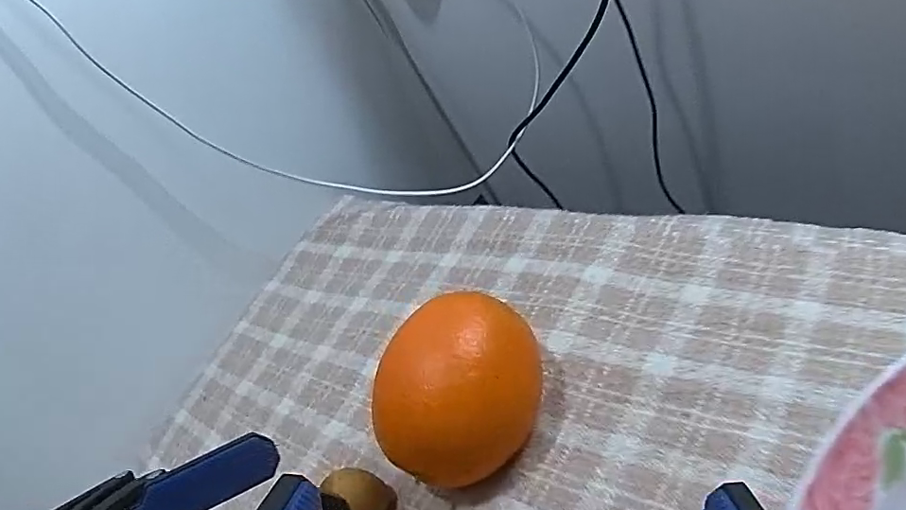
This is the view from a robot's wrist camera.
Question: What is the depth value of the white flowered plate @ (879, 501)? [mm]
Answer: 139 mm

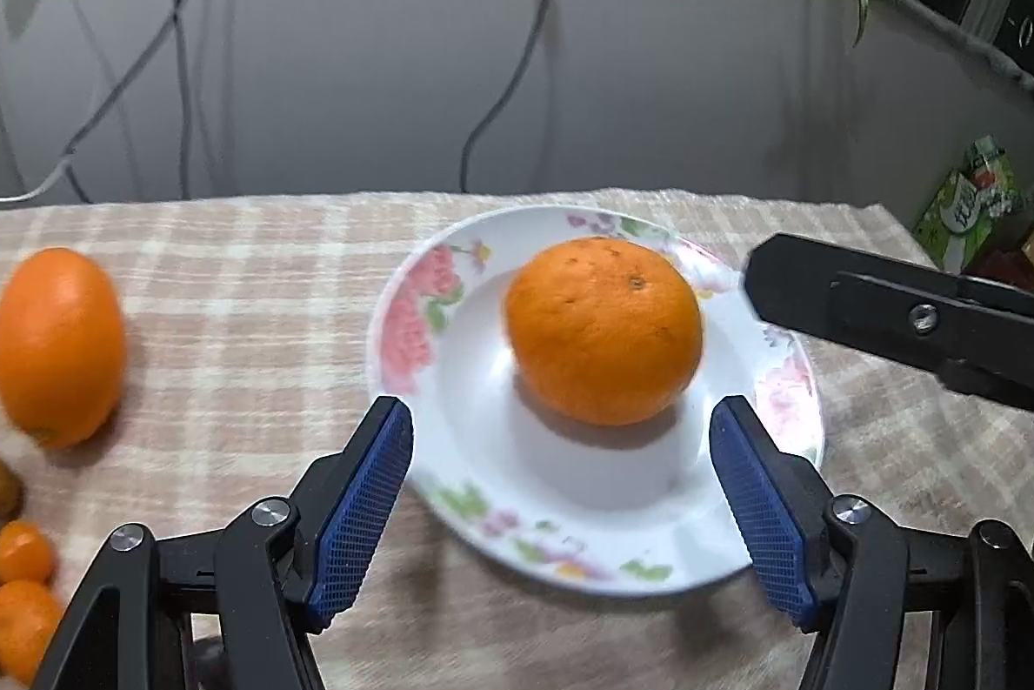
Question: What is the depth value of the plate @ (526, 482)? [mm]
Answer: 176 mm

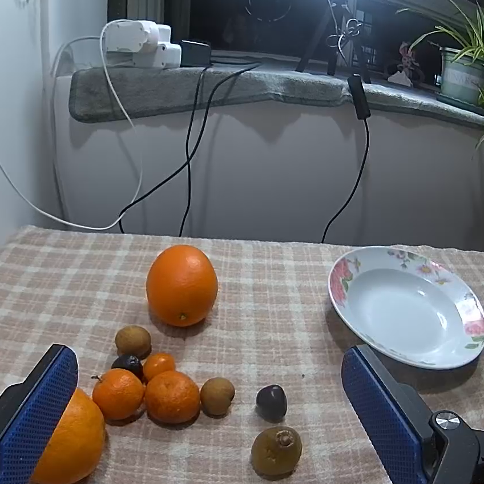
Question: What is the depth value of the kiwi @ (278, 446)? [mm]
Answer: 187 mm

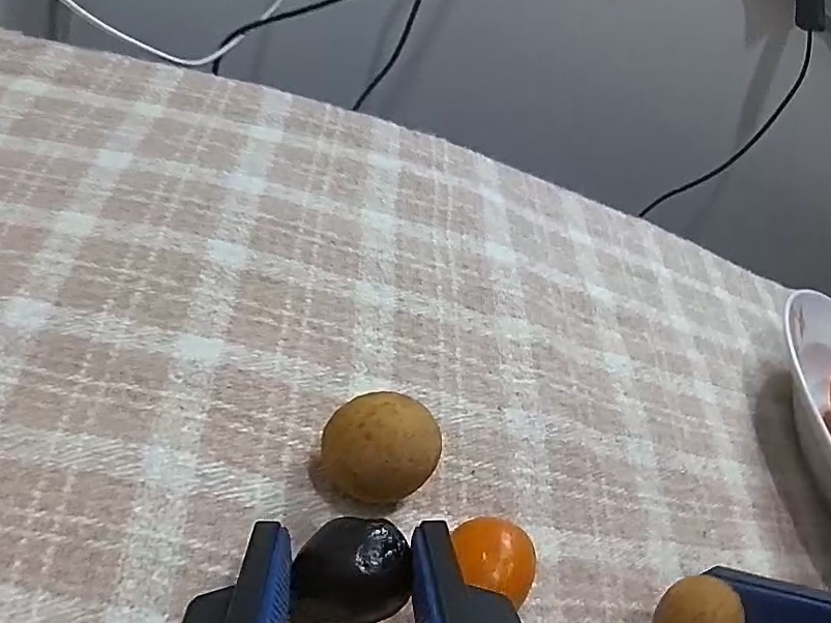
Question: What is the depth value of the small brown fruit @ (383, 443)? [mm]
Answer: 139 mm

